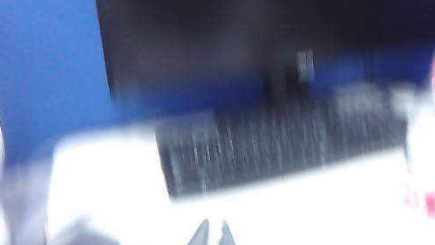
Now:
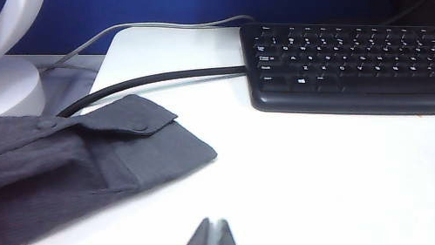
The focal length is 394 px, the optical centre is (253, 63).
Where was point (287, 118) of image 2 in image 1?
[193, 213]
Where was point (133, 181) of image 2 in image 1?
out of view
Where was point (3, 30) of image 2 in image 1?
out of view
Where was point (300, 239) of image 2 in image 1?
out of view
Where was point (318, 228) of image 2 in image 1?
out of view
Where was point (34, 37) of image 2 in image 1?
out of view
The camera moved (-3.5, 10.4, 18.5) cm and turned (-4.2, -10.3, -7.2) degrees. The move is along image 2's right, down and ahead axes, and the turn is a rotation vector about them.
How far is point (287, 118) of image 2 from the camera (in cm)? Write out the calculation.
Same point in image 1: (193, 213)
Lens distortion: small
Without the rotation = (193, 213) rotated by (4.2, 10.3, 7.2) degrees = (249, 175)
Disparity in y = 175 - 118 = 57 px
Pixels from centre = 175 - 63 = 112 px
Depth = (focal length × move down - pixels from centre × move ahead) / disparity = (394 × 10.4 - 112 × 18.5) / 57 = (4097.6 - 2072) / 57 = 2025.6 / 57 = 35.5 cm
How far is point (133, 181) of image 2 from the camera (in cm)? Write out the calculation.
Same point in image 1: out of view, so can't triangulate
Depth by eye ≈ 25.4 cm
